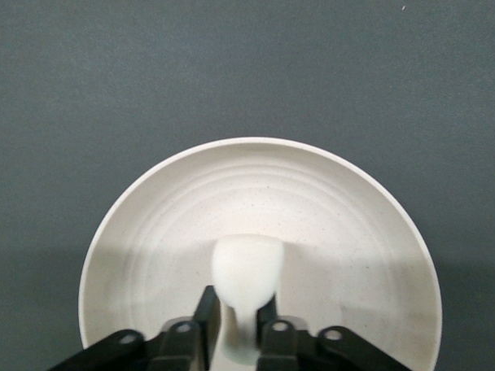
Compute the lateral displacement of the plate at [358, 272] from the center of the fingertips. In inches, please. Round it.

3 to the right

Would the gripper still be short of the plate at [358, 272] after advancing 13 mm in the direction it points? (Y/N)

Y

